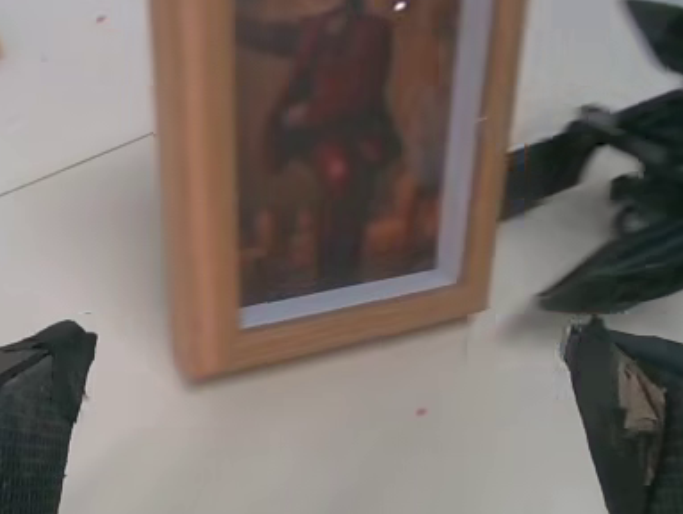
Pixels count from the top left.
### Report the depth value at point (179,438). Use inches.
8 inches

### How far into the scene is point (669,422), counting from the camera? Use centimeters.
8 centimeters

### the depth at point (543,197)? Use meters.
0.34 meters

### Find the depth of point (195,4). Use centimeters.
18 centimeters

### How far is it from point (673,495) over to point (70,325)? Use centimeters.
8 centimeters

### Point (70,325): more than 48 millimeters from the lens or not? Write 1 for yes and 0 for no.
1

